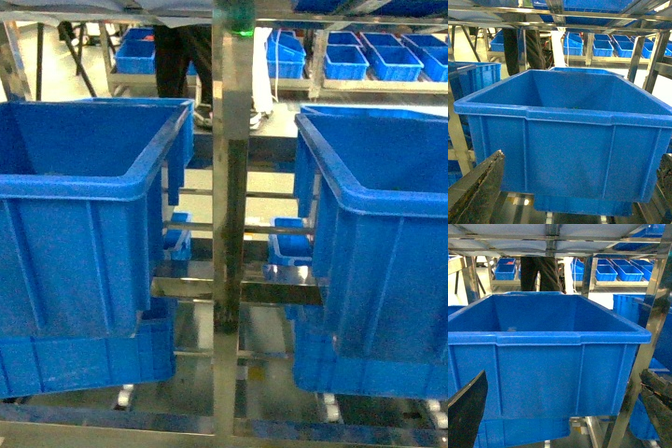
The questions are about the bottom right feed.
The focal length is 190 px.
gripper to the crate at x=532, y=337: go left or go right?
Left.
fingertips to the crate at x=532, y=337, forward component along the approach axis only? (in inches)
Around 6.2 inches.
